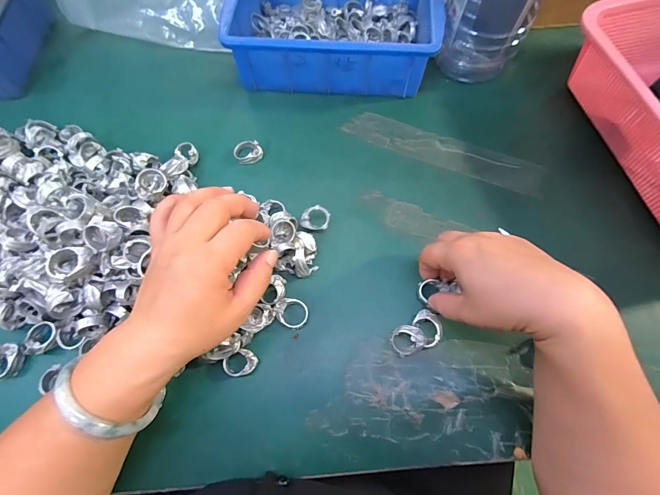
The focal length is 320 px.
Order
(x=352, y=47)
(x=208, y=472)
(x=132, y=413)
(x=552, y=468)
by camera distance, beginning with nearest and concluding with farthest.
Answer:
(x=132, y=413) < (x=552, y=468) < (x=208, y=472) < (x=352, y=47)

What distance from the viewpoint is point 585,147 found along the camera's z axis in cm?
36.3

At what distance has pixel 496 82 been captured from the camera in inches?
15.78

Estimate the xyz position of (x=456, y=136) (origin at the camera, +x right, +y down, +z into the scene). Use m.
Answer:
(0.150, -0.132, 0.377)

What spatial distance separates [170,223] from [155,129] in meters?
0.247

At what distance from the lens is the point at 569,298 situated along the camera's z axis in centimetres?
19.1

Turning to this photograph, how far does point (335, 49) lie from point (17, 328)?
0.418 m

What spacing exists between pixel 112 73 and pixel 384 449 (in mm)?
560

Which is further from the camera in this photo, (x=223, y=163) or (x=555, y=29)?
(x=555, y=29)

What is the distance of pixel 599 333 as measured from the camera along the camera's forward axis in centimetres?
18.8

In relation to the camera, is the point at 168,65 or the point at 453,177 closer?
the point at 453,177

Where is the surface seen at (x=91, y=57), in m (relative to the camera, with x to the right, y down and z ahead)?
(-0.335, -0.267, 0.447)

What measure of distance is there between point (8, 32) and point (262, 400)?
52.8cm

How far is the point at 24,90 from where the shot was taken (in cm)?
40.9

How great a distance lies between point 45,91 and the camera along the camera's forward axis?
1.373 feet

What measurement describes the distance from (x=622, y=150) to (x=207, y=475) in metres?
0.512

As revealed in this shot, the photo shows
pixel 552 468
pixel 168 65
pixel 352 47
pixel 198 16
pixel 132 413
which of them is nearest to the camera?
pixel 132 413

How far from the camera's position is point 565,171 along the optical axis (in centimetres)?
35.4

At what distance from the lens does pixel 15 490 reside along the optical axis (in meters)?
0.193

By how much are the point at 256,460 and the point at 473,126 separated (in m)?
0.415

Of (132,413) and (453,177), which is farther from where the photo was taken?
(453,177)

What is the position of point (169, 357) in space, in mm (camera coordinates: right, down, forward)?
(-103, 71, 204)

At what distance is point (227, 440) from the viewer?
0.269m
